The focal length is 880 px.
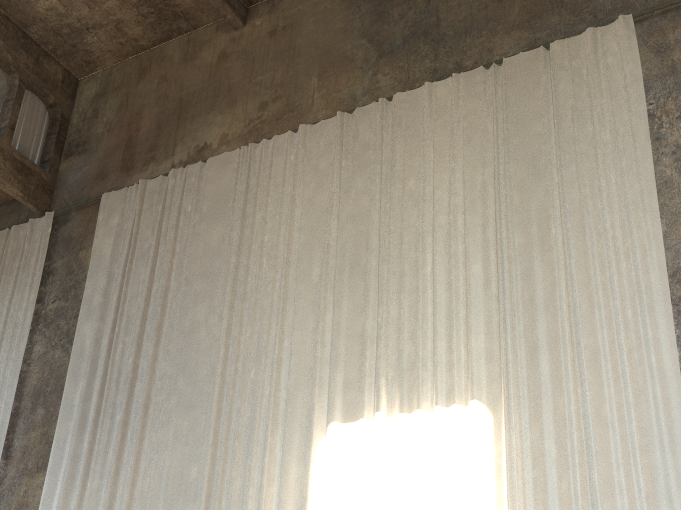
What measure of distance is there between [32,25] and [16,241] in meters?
3.45

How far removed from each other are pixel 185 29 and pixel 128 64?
1226 mm

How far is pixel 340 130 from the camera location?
1123cm

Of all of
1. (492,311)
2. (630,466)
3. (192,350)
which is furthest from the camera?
(192,350)

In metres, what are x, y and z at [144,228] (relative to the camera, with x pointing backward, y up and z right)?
(-12.33, 0.35, -2.70)

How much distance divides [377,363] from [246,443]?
178 cm

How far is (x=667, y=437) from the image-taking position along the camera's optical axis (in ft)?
24.1

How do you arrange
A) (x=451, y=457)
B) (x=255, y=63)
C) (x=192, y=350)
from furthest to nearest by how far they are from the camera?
(x=255, y=63), (x=192, y=350), (x=451, y=457)

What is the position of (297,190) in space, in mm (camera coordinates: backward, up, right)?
(-11162, 792, -534)

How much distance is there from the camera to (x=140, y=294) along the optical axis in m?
11.7

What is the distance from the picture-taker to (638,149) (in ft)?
29.4

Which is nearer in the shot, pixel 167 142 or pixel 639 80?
pixel 639 80

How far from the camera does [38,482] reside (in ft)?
36.7

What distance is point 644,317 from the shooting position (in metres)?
7.99

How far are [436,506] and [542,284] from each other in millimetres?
2434

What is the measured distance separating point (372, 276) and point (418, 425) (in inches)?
77.2

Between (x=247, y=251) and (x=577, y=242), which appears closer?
(x=577, y=242)

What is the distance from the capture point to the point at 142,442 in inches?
409

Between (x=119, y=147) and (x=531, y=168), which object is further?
(x=119, y=147)

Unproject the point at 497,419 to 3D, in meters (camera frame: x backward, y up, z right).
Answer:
(-8.24, -1.57, 1.50)

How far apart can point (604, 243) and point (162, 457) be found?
549cm

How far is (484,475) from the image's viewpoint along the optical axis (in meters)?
8.00

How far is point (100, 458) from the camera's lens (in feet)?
34.8
